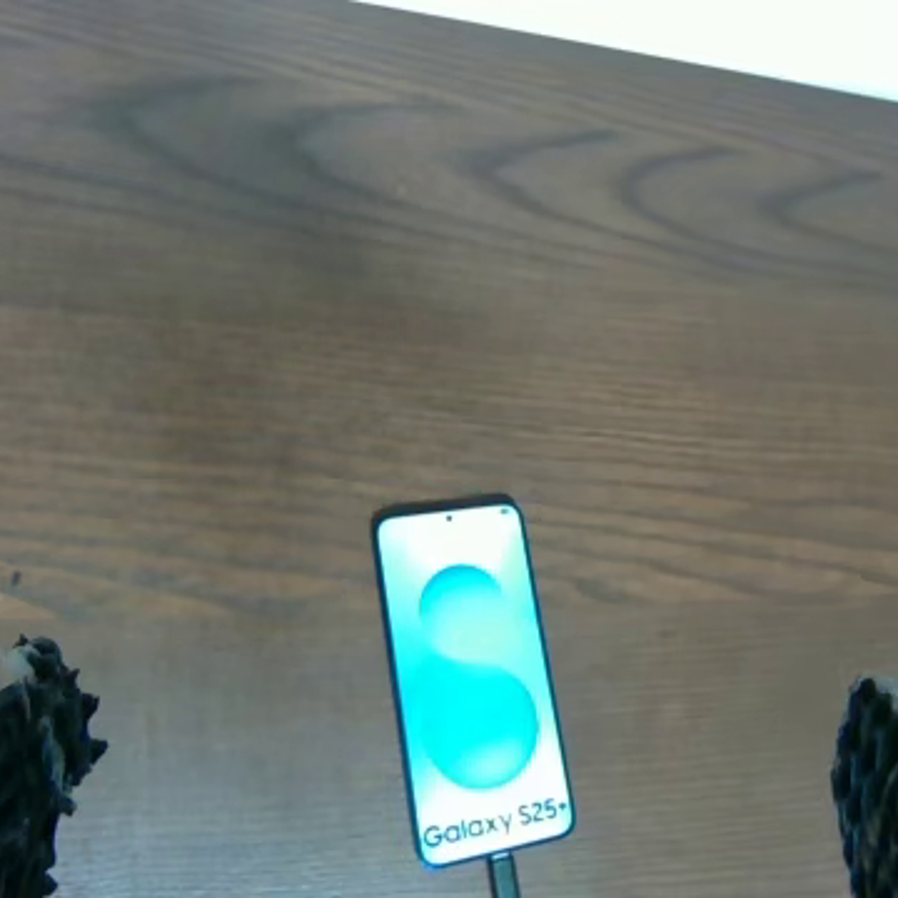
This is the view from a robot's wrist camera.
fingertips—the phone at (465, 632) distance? The phone at (465, 632) is 28.9 cm away.
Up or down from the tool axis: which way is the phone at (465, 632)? It's down.
